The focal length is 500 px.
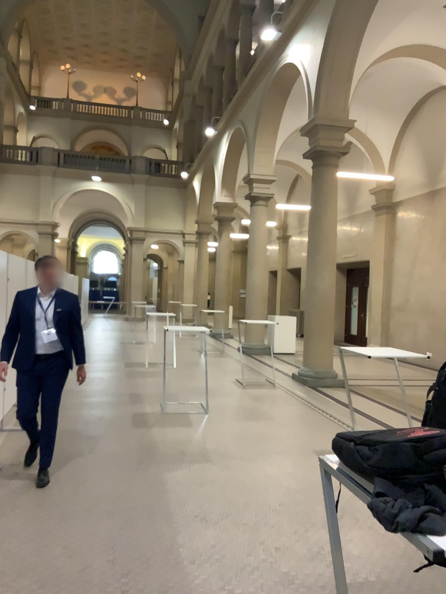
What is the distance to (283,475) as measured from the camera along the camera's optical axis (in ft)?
14.0

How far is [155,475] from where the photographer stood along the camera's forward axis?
4.19m

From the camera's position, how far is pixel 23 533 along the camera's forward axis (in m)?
3.18

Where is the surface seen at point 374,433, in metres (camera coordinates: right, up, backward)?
(0.41, -0.39, -1.35)

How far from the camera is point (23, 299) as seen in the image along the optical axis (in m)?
4.10

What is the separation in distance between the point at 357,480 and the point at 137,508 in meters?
2.71

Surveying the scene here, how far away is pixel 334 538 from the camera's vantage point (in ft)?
6.83

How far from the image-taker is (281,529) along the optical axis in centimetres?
333

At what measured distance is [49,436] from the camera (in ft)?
13.4

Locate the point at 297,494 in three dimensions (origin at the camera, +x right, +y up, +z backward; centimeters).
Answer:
(59, -159, -390)

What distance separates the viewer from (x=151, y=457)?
4609 mm

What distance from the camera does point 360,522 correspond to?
139 inches

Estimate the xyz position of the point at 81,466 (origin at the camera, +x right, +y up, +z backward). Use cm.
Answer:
(-122, -152, -432)

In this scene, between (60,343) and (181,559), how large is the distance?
193cm
